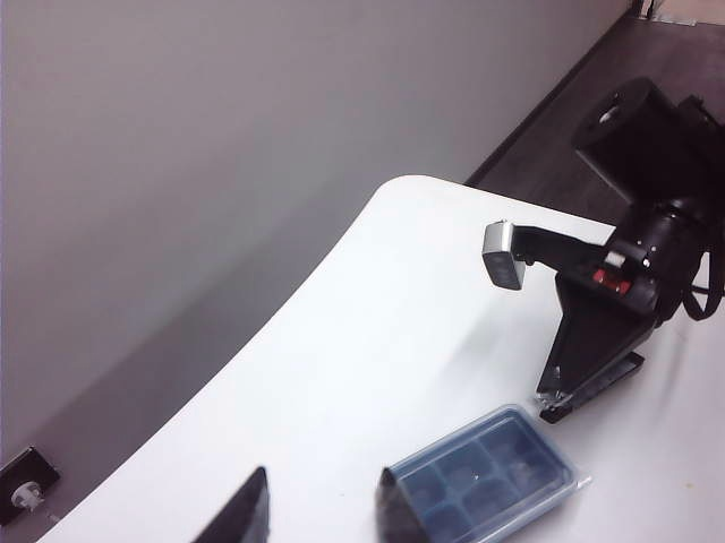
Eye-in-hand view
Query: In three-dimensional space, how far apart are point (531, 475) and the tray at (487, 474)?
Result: 2.8 cm
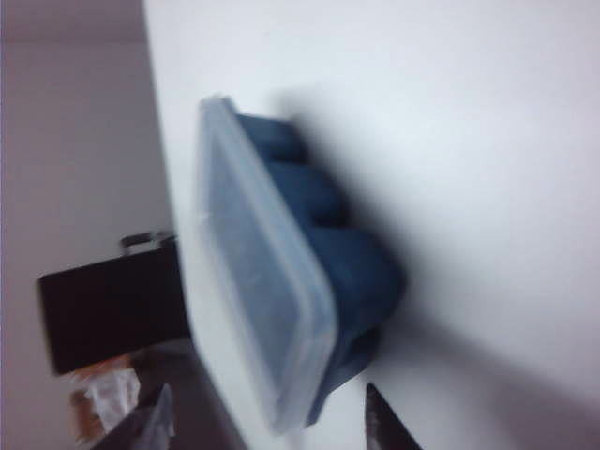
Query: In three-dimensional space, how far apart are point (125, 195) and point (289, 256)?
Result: 285.7 cm
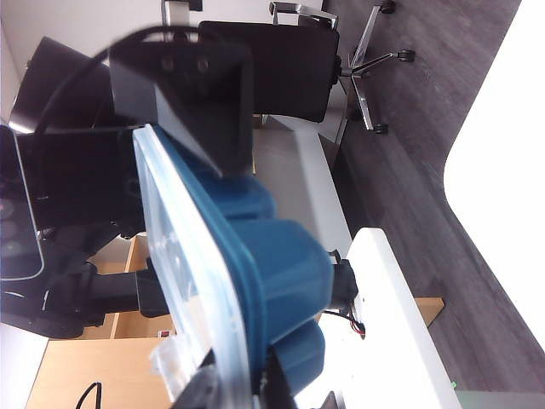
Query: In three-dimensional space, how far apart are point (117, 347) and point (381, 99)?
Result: 223.7 cm
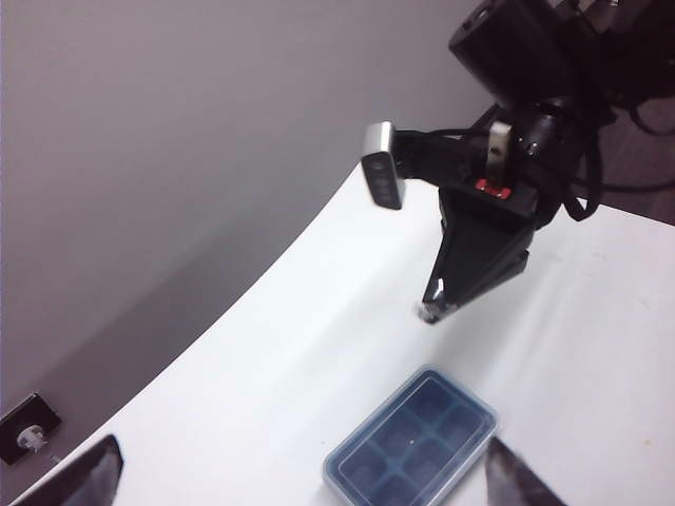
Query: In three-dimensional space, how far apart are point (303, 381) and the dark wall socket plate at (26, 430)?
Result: 60.1 cm
